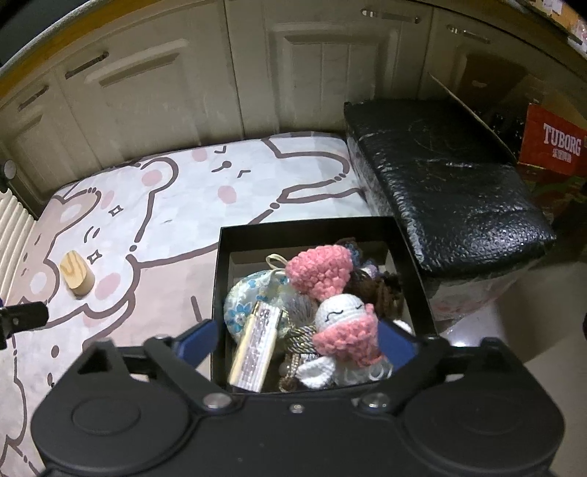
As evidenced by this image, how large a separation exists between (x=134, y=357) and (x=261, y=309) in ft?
0.481

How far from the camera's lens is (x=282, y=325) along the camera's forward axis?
0.241 meters

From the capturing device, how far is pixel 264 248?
0.318 metres

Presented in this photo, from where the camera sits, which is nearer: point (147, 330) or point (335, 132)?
point (147, 330)

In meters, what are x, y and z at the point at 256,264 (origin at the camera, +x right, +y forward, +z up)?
(-0.052, 0.331, -0.012)

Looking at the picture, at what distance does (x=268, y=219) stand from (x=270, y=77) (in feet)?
0.851

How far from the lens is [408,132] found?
0.368 meters

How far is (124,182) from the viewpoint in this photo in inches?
17.68

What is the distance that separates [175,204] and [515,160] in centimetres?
55.9

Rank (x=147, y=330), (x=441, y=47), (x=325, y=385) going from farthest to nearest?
(x=441, y=47), (x=147, y=330), (x=325, y=385)

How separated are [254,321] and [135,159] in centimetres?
49.6

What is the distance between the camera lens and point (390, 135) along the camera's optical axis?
36.7cm

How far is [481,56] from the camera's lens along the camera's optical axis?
1.126 ft

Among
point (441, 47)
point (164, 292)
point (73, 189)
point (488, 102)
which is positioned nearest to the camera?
point (164, 292)

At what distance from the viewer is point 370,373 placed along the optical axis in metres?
0.217

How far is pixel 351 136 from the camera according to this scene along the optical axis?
42.2cm

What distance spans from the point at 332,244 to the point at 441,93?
41.9cm

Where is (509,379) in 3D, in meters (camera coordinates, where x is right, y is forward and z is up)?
(0.057, 0.052, -0.034)

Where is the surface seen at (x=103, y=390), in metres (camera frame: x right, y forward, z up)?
(-0.049, 0.049, -0.034)

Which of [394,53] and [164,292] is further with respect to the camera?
[394,53]

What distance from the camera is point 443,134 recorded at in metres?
0.362

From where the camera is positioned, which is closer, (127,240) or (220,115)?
(127,240)

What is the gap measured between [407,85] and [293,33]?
23.9 cm
